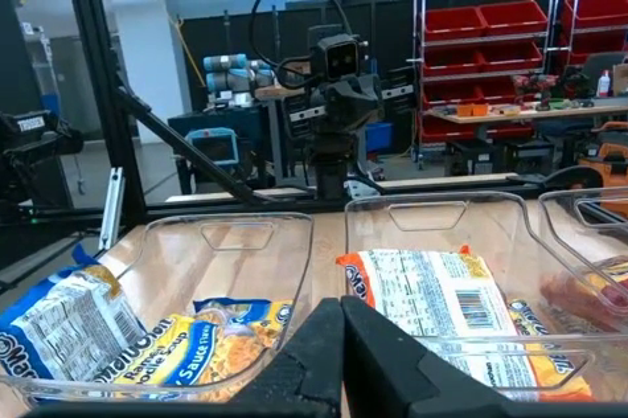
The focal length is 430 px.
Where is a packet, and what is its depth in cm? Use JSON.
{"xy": [69, 326], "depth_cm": 26.9}
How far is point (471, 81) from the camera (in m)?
3.590
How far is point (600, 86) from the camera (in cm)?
281.2
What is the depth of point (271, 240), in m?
0.651
